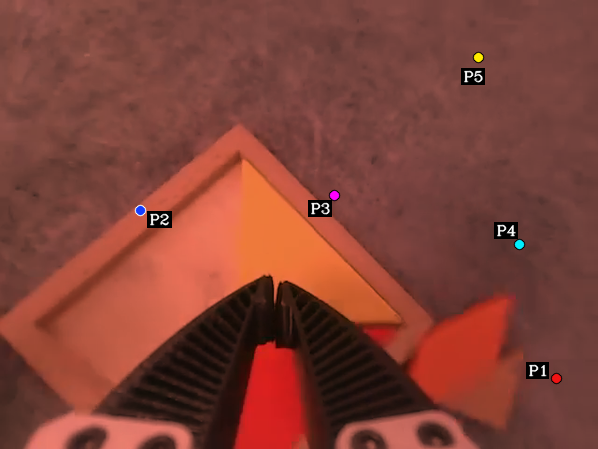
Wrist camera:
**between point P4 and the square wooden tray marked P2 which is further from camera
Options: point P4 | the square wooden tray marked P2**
point P4

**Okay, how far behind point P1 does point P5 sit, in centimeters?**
2.9 cm

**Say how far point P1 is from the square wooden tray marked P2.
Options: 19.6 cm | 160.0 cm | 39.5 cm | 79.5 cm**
19.6 cm

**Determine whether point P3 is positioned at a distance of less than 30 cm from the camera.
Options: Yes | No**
Yes

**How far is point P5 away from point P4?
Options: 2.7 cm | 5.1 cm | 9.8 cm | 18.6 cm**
9.8 cm

